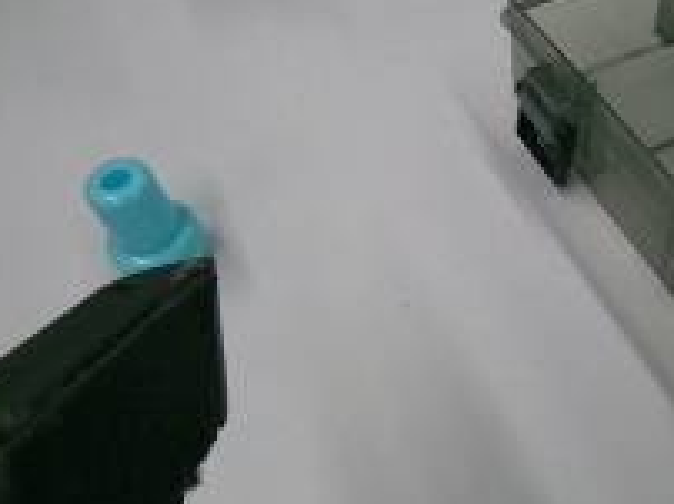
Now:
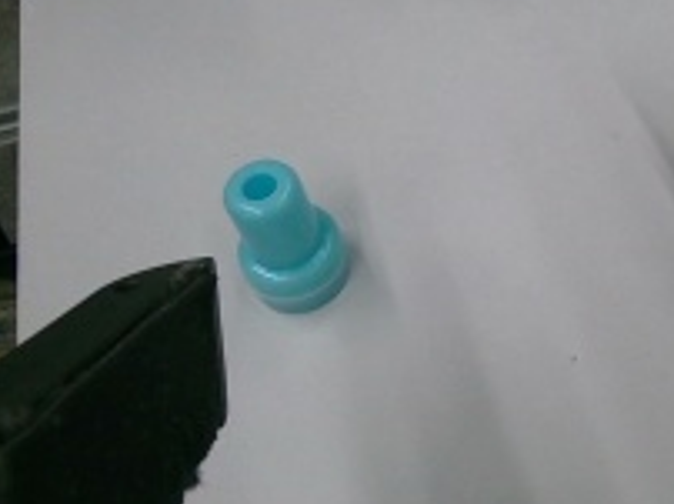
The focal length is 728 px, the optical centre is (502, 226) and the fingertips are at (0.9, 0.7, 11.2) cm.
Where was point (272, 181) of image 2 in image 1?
[126, 175]
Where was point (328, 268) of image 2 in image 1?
[189, 251]
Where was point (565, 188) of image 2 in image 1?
[399, 170]
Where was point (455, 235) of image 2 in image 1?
[304, 216]
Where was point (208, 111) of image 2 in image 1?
[78, 136]
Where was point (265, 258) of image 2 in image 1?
[130, 246]
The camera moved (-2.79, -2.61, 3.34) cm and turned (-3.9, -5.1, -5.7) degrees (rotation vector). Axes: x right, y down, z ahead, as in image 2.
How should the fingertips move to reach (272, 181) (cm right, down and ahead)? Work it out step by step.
In image 1: (126, 175)
Lens distortion: small
With the camera's turn undone = (126, 175) rotated by (3.9, 5.1, 5.7) degrees = (211, 95)
Parallax in y = 95 - 181 = -86 px
Pixels from centre = 95 - 226 = -131 px
Depth = (focal length * move down - pixels from centre * move ahead) / parallax = (728 * (-2.61) - (-131) * 3.34) / (-86) = (-1900.08 - (-437.54)) / (-86) = -1462.54 / (-86) = 17.0 cm
Right of the camera = (x - centre x) * depth / focal length = (272 - 502) * 17.0 / 728 = -5.4 cm
Down from the camera = (y - centre y) * depth / focal length = (181 - 226) * 17.0 / 728 = -1.1 cm
Offset = (right, down, depth) - fingertips = (-5.4, -1.1, 17.0) - (0.9, 0.7, 11.2) = (-6.3, -1.8, 5.8) cm
Between the fingers? no
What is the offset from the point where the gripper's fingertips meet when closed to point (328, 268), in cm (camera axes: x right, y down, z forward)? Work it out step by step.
In image 1: (189, 251)
Lens distortion: small
With the camera's turn undone = (189, 251) rotated by (3.9, 5.1, 5.7) degrees = (264, 174)
Parallax in y = 174 - 268 = -94 px
Pixels from centre = 174 - 226 = -52 px
Depth = (focal length * move down - pixels from centre * move ahead) / parallax = (728 * (-2.61) - (-52) * 3.34) / (-94) = (-1900.08 - (-173.68)) / (-94) = -1726.4 / (-94) = 18.4 cm
Right of the camera = (x - centre x) * depth / focal length = (328 - 502) * 18.4 / 728 = -4.4 cm
Down from the camera = (y - centre y) * depth / focal length = (268 - 226) * 18.4 / 728 = 1.1 cm
Offset = (right, down, depth) - fingertips = (-4.4, 1.1, 18.4) - (0.9, 0.7, 11.2) = (-5.3, 0.4, 7.2) cm
Between the fingers? no
